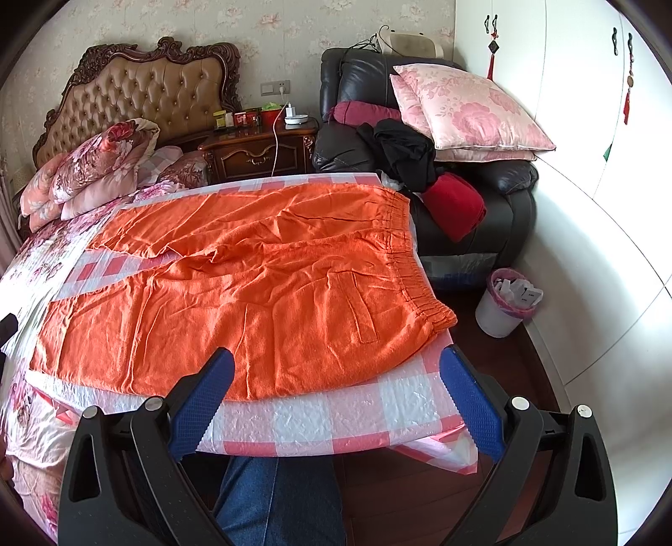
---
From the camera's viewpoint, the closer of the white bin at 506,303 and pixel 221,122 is the white bin at 506,303.
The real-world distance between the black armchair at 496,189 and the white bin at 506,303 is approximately 16.6 in.
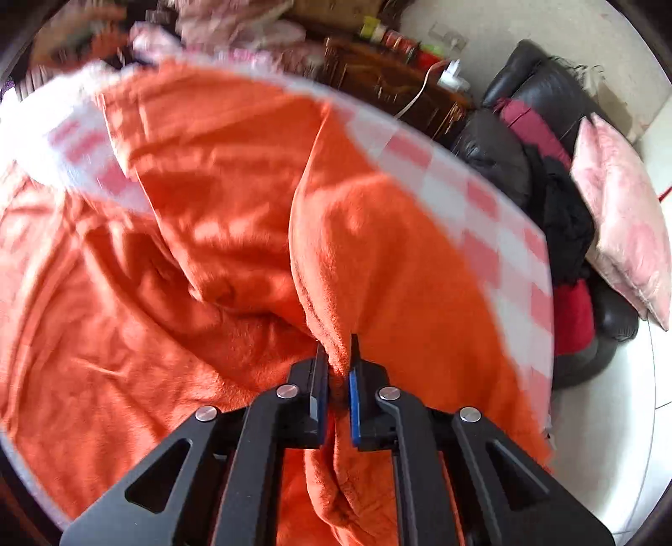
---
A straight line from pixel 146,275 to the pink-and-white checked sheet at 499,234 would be 12.9 in long.
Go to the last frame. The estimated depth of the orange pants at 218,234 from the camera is 5.4 in.
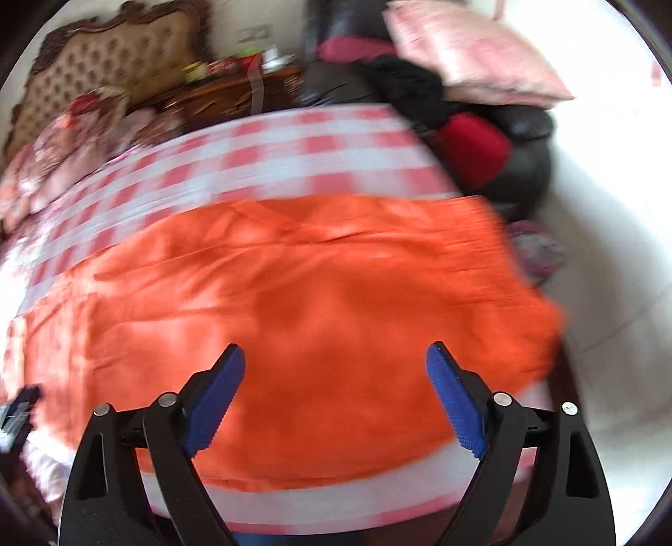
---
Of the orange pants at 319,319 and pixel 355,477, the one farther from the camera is the orange pants at 319,319.
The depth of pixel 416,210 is 7.8 in.
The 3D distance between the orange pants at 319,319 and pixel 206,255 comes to 4.4 in.
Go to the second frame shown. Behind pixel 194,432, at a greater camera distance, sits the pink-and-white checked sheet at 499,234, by 7.8 in.
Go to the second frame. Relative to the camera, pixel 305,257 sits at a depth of 4.9 in.
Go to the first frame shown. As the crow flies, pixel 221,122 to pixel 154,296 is 47.7 in.
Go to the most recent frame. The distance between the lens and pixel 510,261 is 6.7 in.
